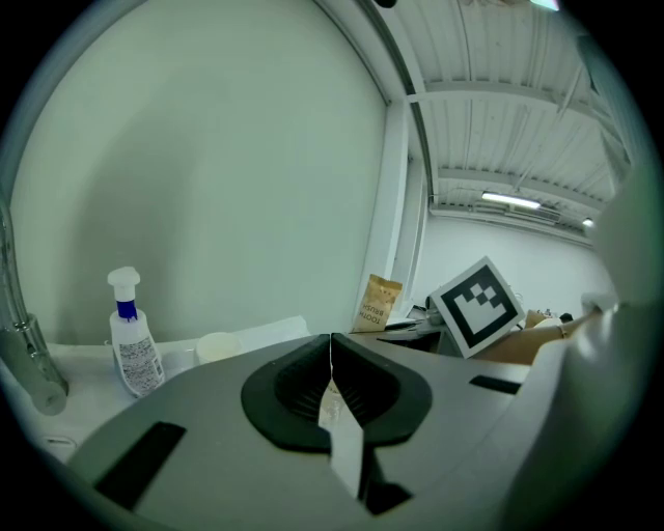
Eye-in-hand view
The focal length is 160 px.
**How far away does the point at [273, 134] sit from the point where this was shot?**
37.6 cm

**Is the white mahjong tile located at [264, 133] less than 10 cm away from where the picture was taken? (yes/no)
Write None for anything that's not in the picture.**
None

**Give a pixel on a packet, and its distance along the optical axis in centimeters. Write None for anything that's not in the picture.**
[379, 302], 19.7 cm

